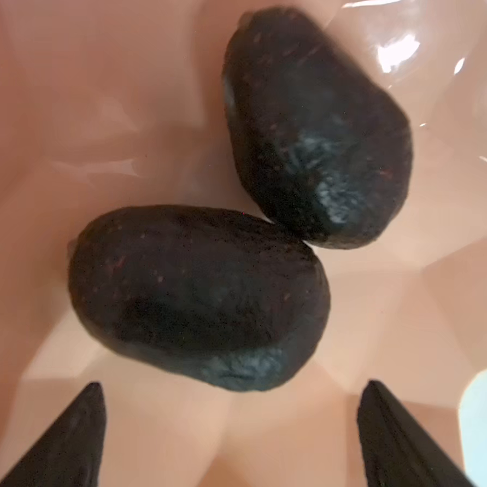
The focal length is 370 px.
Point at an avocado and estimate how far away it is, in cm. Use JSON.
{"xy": [320, 129], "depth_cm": 10.5}
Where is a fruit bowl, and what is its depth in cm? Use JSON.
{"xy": [64, 136], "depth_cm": 11.4}
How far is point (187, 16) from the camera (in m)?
0.125
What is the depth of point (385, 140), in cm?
11.1
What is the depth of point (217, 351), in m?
0.106
